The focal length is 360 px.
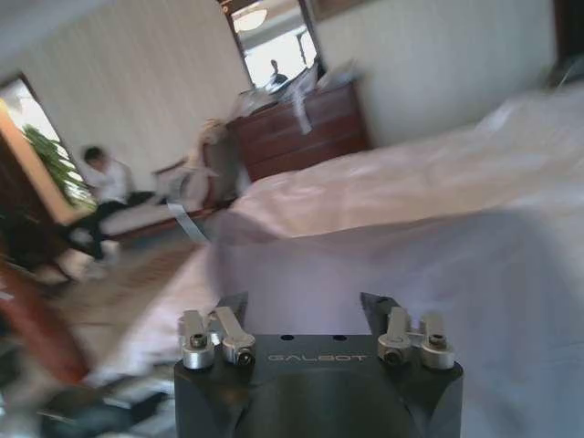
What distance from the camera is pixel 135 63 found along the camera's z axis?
360.6 centimetres

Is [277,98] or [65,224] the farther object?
[65,224]

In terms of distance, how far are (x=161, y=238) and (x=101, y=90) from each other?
170.5cm

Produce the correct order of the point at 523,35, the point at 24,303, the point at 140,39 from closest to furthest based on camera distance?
the point at 24,303
the point at 523,35
the point at 140,39

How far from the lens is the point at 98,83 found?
3767 mm

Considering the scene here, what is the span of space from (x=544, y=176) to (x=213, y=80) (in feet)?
10.801

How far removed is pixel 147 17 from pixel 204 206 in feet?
6.317

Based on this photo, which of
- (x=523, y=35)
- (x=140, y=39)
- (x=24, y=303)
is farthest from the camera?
(x=140, y=39)

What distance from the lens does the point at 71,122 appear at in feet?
13.182

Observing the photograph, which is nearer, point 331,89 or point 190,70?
point 331,89

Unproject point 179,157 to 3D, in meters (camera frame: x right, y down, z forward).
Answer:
(-1.196, -0.710, 3.952)

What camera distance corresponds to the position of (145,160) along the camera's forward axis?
4047 millimetres

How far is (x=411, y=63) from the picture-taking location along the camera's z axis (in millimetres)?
3149

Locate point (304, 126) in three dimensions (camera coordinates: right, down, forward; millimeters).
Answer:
(143, -809, 3039)

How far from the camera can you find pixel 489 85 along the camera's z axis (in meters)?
3.101

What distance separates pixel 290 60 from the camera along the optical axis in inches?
129.24

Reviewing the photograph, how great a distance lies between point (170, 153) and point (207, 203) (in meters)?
1.089

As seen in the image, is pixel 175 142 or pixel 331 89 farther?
pixel 175 142

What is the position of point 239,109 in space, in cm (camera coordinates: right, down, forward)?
(-43.0, -101.0, 320.6)

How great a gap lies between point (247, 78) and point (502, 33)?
2.237 m

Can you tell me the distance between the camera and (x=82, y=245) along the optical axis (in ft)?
12.282

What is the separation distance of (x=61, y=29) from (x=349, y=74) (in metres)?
2.992

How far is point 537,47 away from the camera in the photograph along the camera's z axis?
9.591ft
